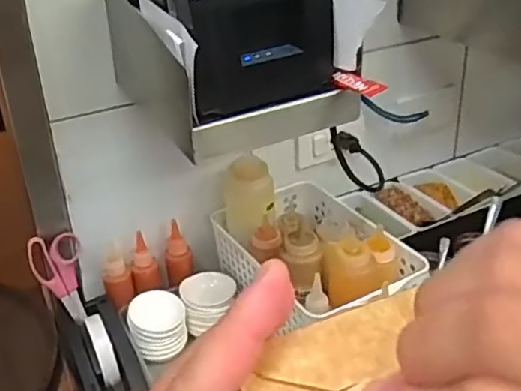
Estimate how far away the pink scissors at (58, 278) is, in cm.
75.9
